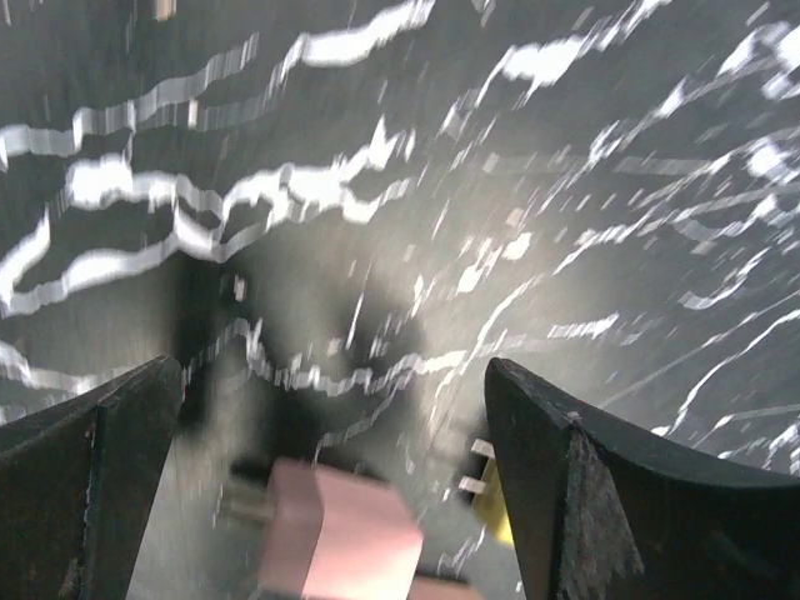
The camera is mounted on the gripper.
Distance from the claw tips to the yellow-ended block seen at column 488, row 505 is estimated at 8.8 cm.
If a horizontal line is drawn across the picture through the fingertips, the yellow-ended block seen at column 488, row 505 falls below it.
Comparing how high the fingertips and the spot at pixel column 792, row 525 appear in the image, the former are higher.
